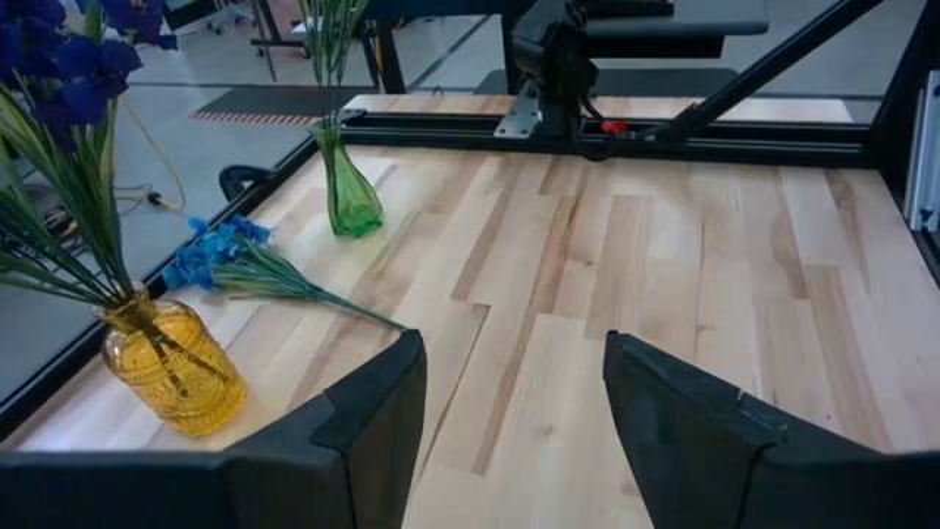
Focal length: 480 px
Determine the left-right offset of the yellow vase @ (165, 354) from the fingertips. Measure in millimetres. Tell me briefly.
Should be 230 mm to the left.

The yellow vase @ (165, 354): how far in front of the fingers, along the direction the hand points, in millimetres? Tell me briefly.
196 mm.

Would the jaws have to travel up or down in the wrist-cam image to be aimed directly at the yellow vase @ (165, 354)? Answer in a sentence.
It's down.

